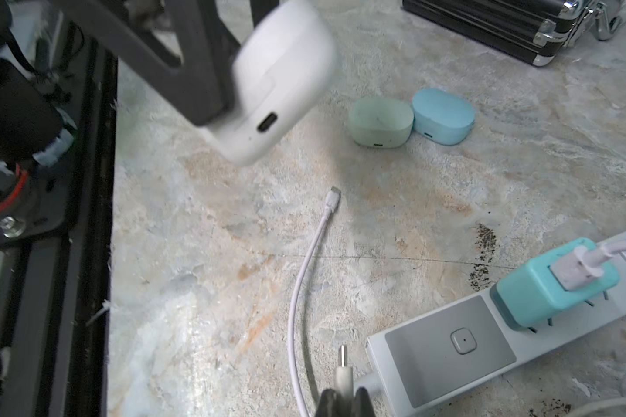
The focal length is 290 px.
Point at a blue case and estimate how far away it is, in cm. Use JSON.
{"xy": [443, 116], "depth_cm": 26.6}
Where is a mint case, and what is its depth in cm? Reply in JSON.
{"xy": [380, 122], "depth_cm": 26.1}
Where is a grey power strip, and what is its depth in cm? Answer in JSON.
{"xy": [434, 354], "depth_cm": 16.8}
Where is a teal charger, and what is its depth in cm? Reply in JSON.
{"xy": [553, 285], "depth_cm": 14.0}
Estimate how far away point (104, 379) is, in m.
0.20
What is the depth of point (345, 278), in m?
0.22
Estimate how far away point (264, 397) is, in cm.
18.6
